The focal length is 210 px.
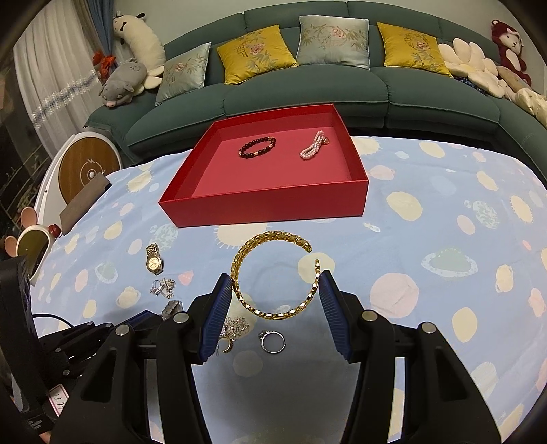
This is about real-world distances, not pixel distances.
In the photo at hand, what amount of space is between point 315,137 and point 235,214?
19.2 centimetres

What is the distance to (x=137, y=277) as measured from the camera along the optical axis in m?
0.227

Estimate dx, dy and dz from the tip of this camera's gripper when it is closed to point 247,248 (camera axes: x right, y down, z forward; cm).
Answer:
(-1.9, -1.8, 1.3)

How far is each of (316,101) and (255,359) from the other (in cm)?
83.9

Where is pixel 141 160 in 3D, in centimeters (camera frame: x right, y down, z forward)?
(-86.7, -40.5, 114.3)

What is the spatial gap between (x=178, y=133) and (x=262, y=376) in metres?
1.060

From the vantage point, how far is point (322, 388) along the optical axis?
0.120 metres

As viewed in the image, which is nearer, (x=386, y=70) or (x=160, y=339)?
(x=160, y=339)

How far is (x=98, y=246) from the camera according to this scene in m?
0.288

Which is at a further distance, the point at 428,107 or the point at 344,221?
the point at 428,107

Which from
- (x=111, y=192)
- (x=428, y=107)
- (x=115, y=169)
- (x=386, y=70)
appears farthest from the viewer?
(x=115, y=169)

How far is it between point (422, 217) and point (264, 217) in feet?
0.607

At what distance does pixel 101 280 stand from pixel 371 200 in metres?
0.398

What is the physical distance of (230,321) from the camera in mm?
173

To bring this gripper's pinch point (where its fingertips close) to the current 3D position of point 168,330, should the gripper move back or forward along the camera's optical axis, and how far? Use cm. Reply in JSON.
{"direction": "back", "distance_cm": 6.3}

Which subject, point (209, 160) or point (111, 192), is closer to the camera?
point (209, 160)

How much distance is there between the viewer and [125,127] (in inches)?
38.46

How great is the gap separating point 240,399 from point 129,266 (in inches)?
8.88

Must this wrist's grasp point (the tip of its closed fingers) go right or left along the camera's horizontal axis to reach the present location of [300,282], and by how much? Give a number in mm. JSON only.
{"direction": "right", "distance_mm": 23}

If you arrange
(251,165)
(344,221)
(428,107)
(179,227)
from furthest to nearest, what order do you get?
(428,107) → (251,165) → (179,227) → (344,221)

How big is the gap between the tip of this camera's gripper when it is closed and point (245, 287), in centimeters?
7.6

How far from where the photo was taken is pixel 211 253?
0.229 m

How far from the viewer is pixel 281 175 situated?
298 millimetres

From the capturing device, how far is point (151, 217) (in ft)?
0.989

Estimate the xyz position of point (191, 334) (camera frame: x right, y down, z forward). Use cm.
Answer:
(-3.2, 4.4, 6.9)

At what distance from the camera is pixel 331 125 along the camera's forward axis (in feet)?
1.210

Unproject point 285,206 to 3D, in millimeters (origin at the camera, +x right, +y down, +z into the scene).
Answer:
(12, -16, 219)
